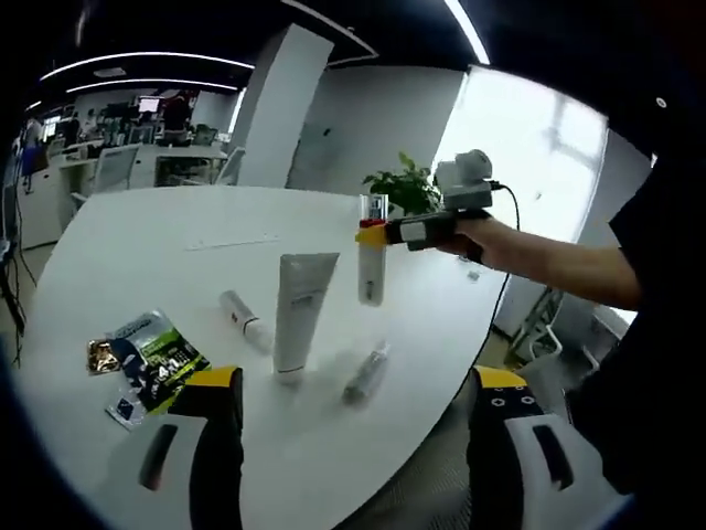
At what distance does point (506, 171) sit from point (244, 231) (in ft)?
7.863

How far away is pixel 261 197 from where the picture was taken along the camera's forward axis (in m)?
0.969

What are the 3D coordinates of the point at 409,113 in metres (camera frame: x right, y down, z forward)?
(0.657, -1.894, 2.430)

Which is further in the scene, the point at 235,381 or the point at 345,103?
the point at 345,103

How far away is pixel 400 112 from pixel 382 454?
10.515ft

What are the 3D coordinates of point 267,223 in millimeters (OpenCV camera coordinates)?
(-294, -133, 716)

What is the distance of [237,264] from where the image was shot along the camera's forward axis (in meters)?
0.468

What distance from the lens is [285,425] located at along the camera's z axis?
21.7 centimetres

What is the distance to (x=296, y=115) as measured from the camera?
8.350 feet

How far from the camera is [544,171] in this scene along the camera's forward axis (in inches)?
63.58

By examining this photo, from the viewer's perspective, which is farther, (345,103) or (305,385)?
(345,103)

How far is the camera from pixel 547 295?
166.4 cm

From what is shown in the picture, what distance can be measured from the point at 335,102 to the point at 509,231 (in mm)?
3875

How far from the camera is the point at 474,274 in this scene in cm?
91.5

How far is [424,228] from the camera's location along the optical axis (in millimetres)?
265

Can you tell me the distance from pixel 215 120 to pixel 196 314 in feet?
20.199
